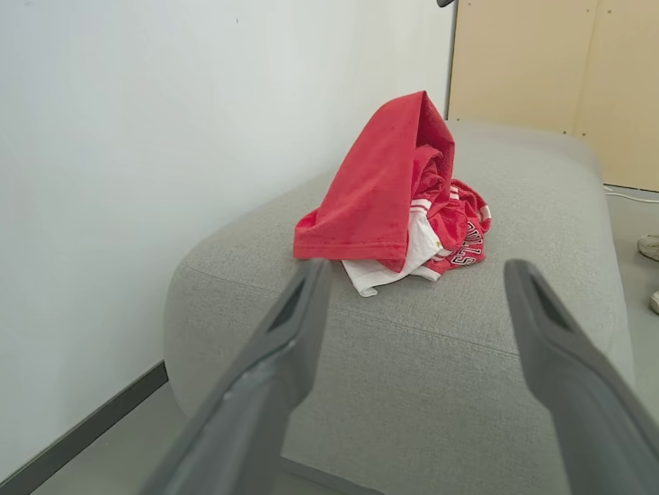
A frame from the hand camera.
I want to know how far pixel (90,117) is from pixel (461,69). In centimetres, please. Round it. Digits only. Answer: 163
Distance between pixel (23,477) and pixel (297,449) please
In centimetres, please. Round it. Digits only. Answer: 43
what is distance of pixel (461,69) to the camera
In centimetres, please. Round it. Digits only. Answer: 188
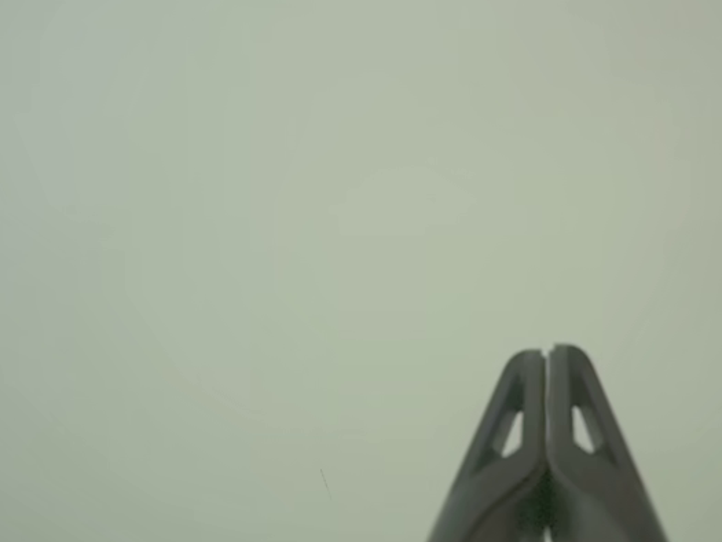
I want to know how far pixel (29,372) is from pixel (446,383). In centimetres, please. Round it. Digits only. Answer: 52
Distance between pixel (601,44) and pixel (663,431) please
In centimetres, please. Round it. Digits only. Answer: 44
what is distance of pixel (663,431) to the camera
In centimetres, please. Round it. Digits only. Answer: 76
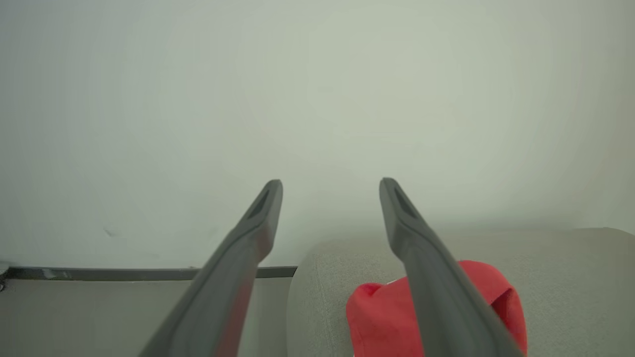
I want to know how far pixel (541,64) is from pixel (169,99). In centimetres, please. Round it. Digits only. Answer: 87
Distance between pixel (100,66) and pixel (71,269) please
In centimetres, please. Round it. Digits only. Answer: 62
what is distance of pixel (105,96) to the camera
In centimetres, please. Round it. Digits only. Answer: 50
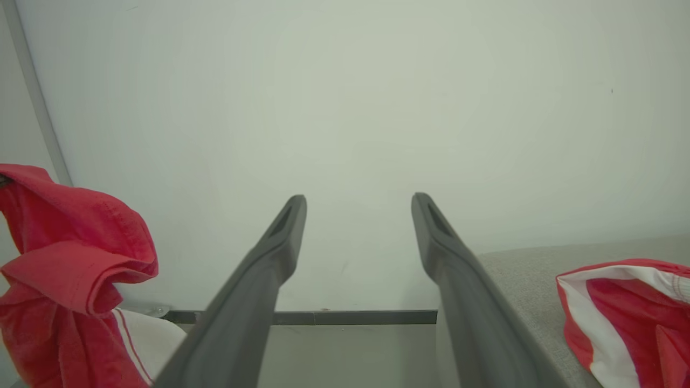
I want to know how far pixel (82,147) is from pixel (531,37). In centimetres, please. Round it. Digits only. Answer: 113
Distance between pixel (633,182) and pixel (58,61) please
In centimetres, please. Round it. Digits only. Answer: 144
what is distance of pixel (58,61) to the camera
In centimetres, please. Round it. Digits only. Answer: 64
